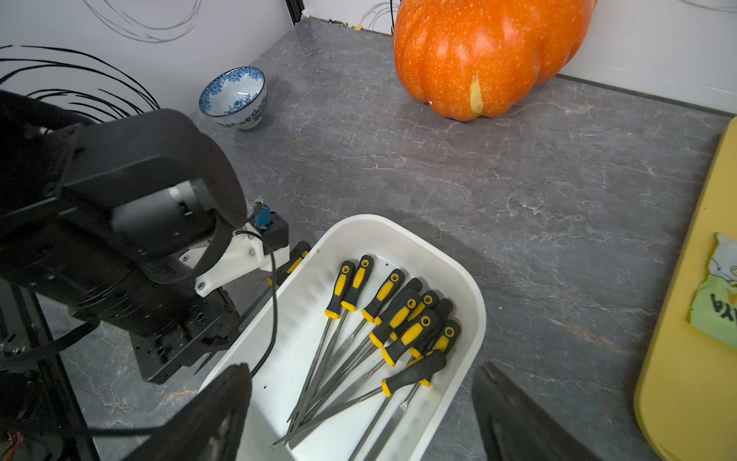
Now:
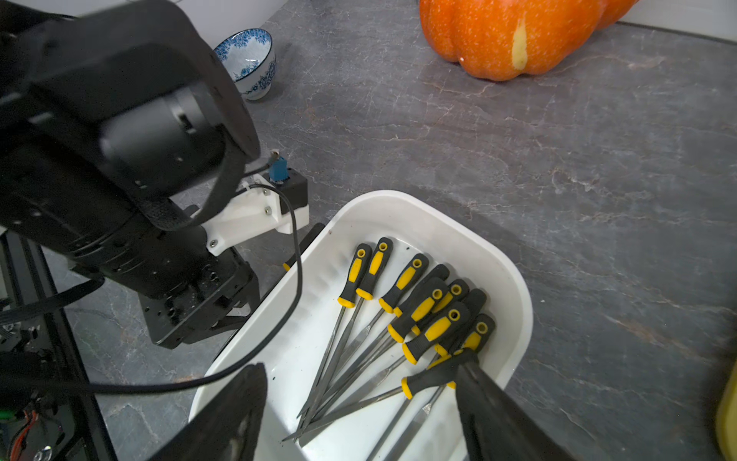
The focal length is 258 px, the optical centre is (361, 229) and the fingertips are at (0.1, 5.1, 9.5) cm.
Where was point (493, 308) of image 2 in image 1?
[458, 315]
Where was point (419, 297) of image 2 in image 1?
[396, 307]
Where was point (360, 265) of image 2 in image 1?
[345, 280]
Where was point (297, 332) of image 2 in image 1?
[287, 343]
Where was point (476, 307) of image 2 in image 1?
[444, 314]
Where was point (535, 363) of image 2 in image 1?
[495, 361]
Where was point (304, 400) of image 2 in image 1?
[294, 405]
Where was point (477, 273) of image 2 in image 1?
[445, 285]
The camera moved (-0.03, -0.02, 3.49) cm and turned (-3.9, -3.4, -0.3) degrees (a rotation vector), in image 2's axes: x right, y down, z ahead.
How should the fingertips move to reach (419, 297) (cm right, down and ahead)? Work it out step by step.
In image 1: (396, 307)
Lens distortion: small
Without the rotation = (396, 307) rotated by (3.9, 3.4, 0.3) degrees = (411, 289)
Disparity in x = 411 − 419 = -8 px, too small to triangulate
Estimated depth ≈ 22.1 cm
Right of the camera ≈ 5.0 cm
Down from the camera ≈ 5.4 cm
Offset = (right, down, depth) − fingertips = (5.0, 5.4, 22.1) − (0.1, 5.1, 9.5) = (4.9, 0.3, 12.6) cm
Between the fingers? no
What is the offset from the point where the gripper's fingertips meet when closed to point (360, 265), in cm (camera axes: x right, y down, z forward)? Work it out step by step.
In image 1: (345, 280)
Lens distortion: small
Without the rotation = (345, 280) rotated by (3.9, 3.4, 0.3) degrees = (360, 262)
Disparity in y = 262 − 265 = -3 px, too small to triangulate
Estimated depth ≈ 25.5 cm
Right of the camera ≈ -0.1 cm
Down from the camera ≈ 3.3 cm
Offset = (right, down, depth) − fingertips = (-0.1, 3.3, 25.5) − (0.1, 5.1, 9.5) = (-0.2, -1.8, 16.0) cm
Between the fingers? no
